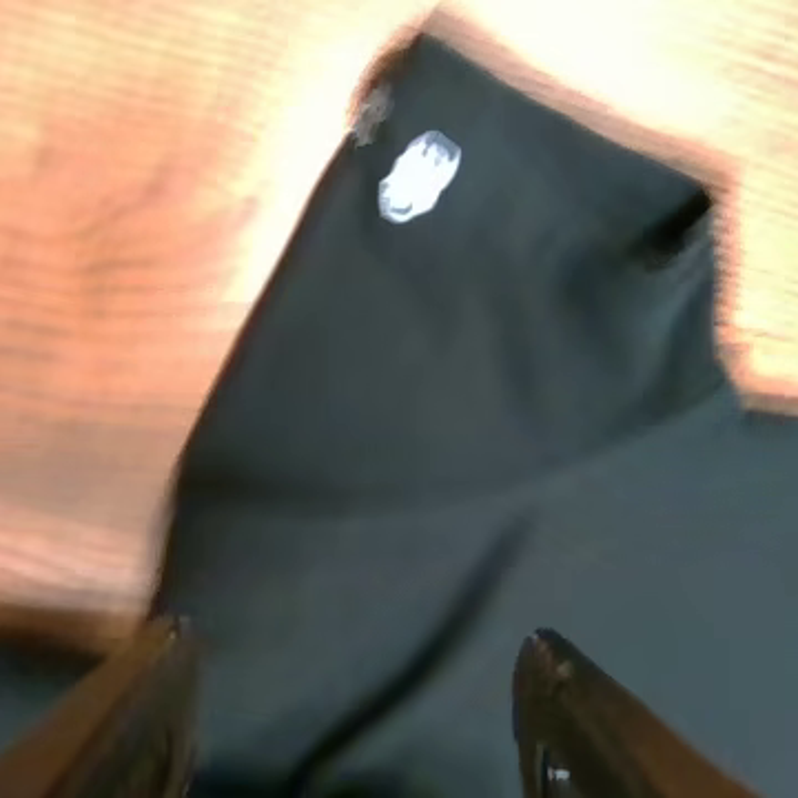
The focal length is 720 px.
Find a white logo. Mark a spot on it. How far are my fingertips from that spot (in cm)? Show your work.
Where the fingertips would meet: pixel (355, 655), depth ≈ 9.5 cm
White logo: pixel (426, 167), depth ≈ 23.9 cm
Forward = object depth - fingertip depth = 23.9 - 9.5 = 14.4 cm
Right of the fingertips ≈ 2.2 cm
Down from the fingertips ≈ -11.1 cm
Distance = sqrt(forward^2 + right^2 + down^2) = sqrt(14.4^2 + 2.2^2 + (-11.1)^2) = 18.3 cm
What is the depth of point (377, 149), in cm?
23.5
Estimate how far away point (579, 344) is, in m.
0.26
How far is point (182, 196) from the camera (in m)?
0.23
